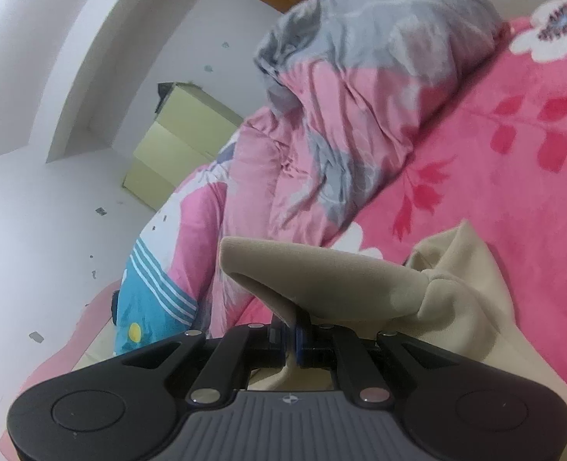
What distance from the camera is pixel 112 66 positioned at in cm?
209.5

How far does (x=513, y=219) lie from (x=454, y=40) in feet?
1.10

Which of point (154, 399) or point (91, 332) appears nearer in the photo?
point (154, 399)

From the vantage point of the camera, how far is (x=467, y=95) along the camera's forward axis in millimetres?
351

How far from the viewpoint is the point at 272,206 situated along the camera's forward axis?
0.68 m

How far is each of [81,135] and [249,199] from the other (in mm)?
2800

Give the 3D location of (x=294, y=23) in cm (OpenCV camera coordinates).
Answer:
(2.4, -51.6, 58.3)

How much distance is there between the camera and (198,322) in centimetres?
74.3

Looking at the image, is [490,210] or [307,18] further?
[307,18]

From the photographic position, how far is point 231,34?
2.08 metres

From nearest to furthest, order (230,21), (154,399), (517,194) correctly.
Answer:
(154,399) → (517,194) → (230,21)

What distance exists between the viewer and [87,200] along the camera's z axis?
6.307 ft

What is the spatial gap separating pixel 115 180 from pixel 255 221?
7.415 ft

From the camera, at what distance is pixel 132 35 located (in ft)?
6.61

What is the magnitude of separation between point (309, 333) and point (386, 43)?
477 millimetres

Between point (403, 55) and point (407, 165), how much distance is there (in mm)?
182

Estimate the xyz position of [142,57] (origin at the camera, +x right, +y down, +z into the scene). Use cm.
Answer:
(-134.8, -165.4, 214.9)

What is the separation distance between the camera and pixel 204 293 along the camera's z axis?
0.74 m

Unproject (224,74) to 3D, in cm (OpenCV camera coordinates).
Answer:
(-52.7, -138.8, 226.5)

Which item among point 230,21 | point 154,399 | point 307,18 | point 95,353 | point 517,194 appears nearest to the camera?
point 154,399

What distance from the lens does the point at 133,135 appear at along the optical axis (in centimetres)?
252.7

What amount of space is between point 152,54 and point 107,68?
458 millimetres

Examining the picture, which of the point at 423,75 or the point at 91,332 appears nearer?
the point at 423,75
